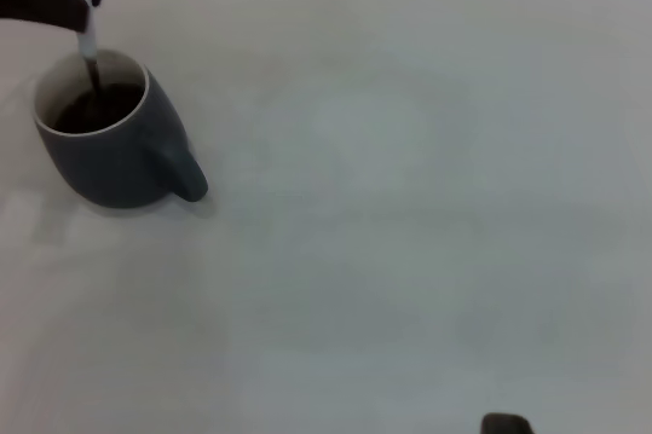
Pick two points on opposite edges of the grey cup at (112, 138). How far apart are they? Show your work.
Physical size ≈ 9.0 cm
Edge pixels: (57, 166), (174, 108)
Apparent size = √((174 - 57)² + (166 - 108)²) = 131 px
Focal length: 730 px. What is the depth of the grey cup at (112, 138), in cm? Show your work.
Depth = focal length · physical size / apparent size = 730 · 9.0 / 131 = 50.2 cm
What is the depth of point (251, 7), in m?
0.66
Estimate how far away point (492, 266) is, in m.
0.53
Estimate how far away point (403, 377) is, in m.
0.49
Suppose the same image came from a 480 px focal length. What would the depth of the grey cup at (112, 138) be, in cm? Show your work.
Depth = focal length · physical size / apparent size = 480 · 9.0 / 131 = 33.0 cm
